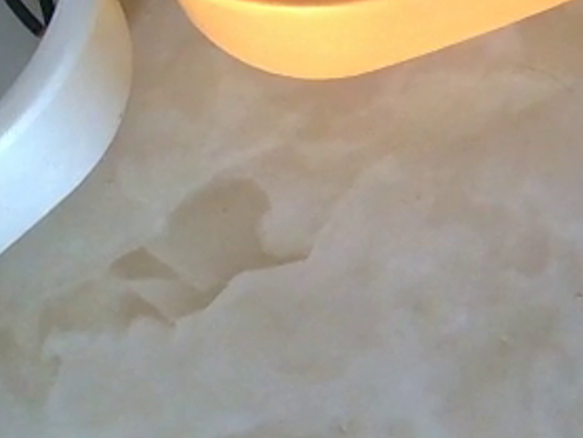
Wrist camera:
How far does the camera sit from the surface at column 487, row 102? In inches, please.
About 8.2in

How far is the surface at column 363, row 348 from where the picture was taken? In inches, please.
About 7.7in

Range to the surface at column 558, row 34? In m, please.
About 0.211m

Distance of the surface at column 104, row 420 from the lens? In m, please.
About 0.197m

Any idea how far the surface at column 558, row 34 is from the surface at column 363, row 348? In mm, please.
About 97mm

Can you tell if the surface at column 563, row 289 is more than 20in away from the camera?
No

